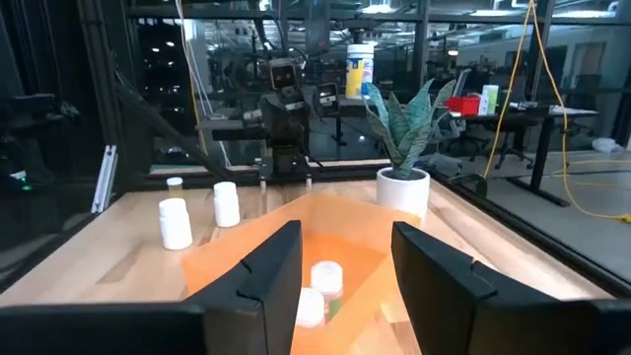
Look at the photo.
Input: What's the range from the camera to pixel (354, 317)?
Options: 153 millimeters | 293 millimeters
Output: 293 millimeters
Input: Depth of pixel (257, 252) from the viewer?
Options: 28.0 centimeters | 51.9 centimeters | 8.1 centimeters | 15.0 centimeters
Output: 8.1 centimeters
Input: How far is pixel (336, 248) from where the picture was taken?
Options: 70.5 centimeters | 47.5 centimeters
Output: 47.5 centimeters
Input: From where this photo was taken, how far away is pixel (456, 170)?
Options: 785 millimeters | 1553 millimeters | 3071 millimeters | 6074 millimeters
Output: 3071 millimeters
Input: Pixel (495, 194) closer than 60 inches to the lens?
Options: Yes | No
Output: No
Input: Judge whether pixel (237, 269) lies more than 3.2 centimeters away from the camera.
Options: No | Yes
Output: Yes
